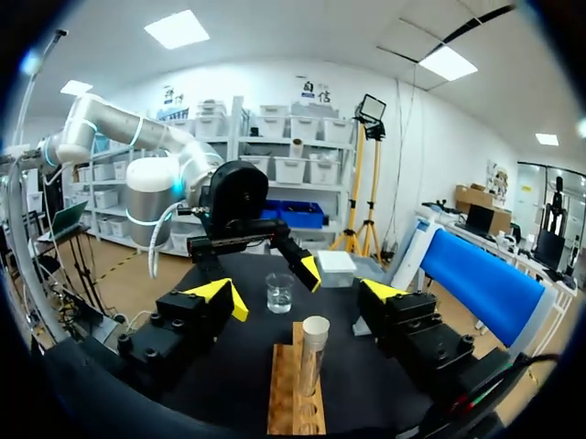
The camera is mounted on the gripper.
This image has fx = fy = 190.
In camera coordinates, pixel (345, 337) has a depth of 0.349 m.
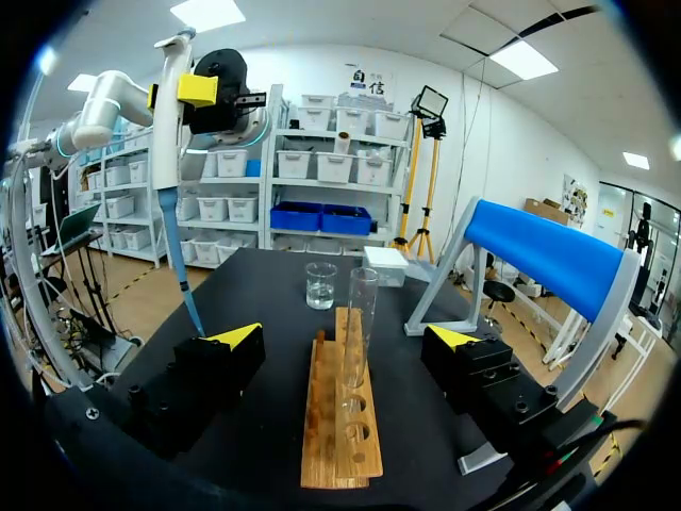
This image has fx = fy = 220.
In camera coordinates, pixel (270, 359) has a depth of 0.307 m.
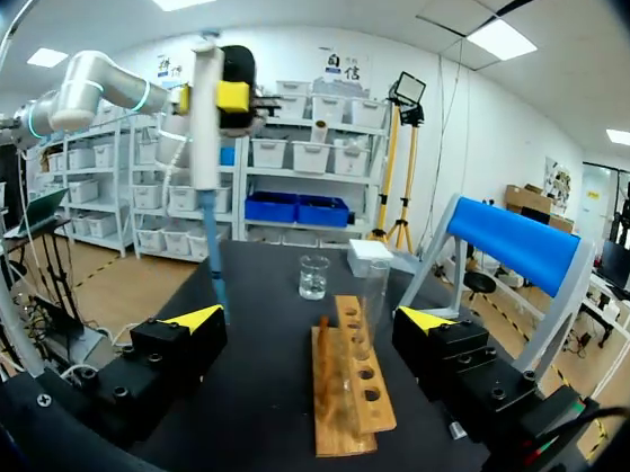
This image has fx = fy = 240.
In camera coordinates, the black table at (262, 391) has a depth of 0.270 m.
